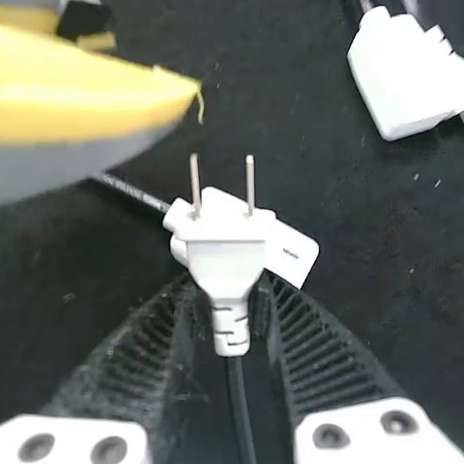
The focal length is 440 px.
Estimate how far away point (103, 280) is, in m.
0.163
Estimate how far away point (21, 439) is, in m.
0.070
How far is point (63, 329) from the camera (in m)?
0.157
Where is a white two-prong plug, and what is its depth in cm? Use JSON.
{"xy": [225, 239], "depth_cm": 11.3}
